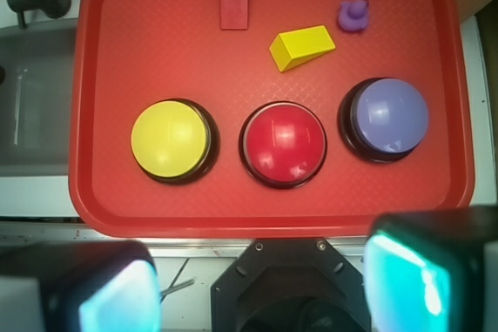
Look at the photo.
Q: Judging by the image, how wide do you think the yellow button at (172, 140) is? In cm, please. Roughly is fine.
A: Approximately 7 cm.
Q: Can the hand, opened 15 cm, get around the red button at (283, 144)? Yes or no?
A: Yes.
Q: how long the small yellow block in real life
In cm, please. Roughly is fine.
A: Approximately 6 cm.
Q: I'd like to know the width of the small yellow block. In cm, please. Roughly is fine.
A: Approximately 3 cm.
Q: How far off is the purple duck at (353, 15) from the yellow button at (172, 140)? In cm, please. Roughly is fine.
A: Approximately 22 cm.
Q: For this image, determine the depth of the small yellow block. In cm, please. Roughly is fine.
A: Approximately 28 cm.
